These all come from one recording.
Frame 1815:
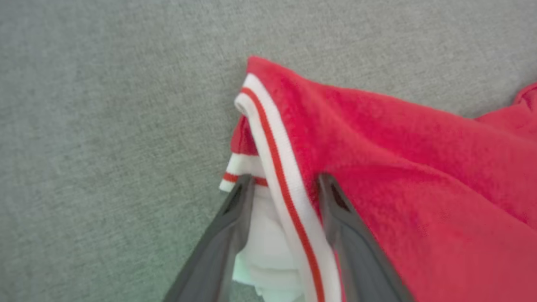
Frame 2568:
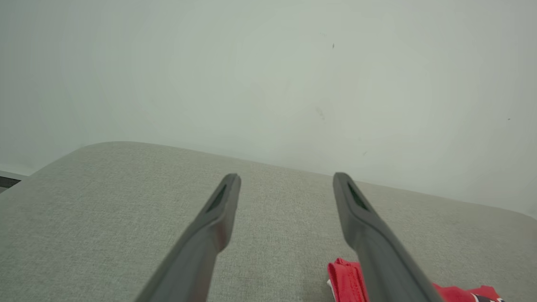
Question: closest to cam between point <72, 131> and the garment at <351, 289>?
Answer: The garment at <351, 289>

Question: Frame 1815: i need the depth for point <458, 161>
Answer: Roughly 0.11 m

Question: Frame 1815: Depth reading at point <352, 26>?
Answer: Roughly 0.12 m

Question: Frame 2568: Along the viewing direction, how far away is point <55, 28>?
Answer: Roughly 0.53 m

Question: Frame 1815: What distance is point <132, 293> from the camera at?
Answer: Roughly 0.09 m

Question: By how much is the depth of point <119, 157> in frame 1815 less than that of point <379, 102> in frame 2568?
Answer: 0.50 m

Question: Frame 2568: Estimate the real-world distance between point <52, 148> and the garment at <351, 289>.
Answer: Roughly 0.85 m

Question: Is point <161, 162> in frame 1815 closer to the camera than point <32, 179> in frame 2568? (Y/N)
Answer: Y

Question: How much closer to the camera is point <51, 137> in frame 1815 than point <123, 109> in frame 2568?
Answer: 0.52 m

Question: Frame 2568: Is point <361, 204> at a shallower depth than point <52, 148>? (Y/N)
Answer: Y

